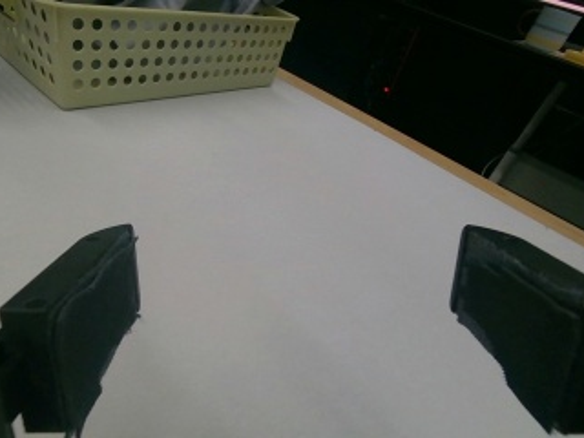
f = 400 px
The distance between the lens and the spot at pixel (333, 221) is 298 millimetres.
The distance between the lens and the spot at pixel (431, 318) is 245 millimetres.
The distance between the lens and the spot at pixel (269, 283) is 227 millimetres.
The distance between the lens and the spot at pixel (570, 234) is 444 millimetres.
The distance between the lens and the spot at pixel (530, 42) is 1158 millimetres.
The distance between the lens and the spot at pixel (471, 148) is 1734 millimetres.
